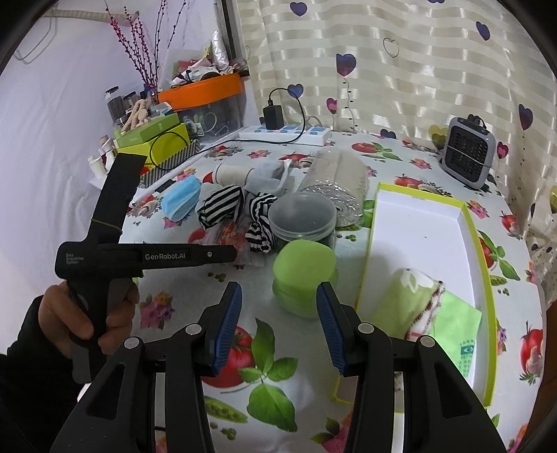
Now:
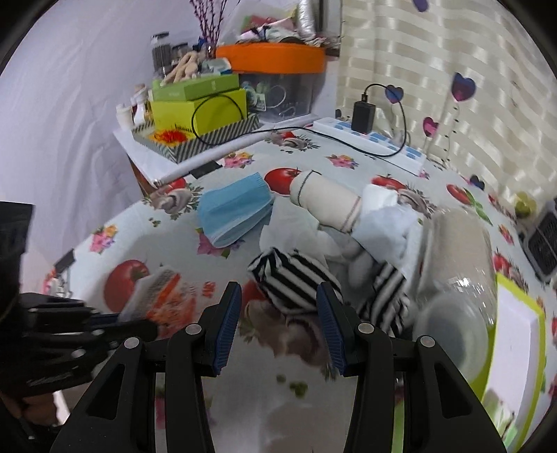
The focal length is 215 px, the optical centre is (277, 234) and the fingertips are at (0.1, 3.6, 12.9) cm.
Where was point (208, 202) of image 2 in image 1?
[165, 199]
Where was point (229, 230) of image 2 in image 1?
[179, 208]
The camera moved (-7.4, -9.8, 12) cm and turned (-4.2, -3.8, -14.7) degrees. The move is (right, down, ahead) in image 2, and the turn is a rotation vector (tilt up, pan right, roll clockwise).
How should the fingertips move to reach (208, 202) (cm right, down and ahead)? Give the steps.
In image 1: (165, 199)
Lens distortion: too large to triangulate
Estimated depth ≈ 22.5 cm
Right of the camera ≈ -7.5 cm
Down from the camera ≈ -3.4 cm
Offset = (right, down, depth) − fingertips = (-7.5, -3.4, 22.5) − (0.1, 3.6, 12.9) = (-7.6, -7.0, 9.6) cm
Would the fingertips close on that exact spot? no
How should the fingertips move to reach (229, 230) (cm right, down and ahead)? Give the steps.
In image 1: (179, 208)
Lens distortion: too large to triangulate
Estimated depth ≈ 21.1 cm
Right of the camera = (x − centre x) × depth / focal length = (229 − 277) × 21.1 / 215 = -4.7 cm
Down from the camera = (y − centre y) × depth / focal length = (230 − 234) × 21.1 / 215 = -0.4 cm
Offset = (right, down, depth) − fingertips = (-4.7, -0.4, 21.1) − (0.1, 3.6, 12.9) = (-4.8, -4.0, 8.2) cm
Would the fingertips close on that exact spot? no
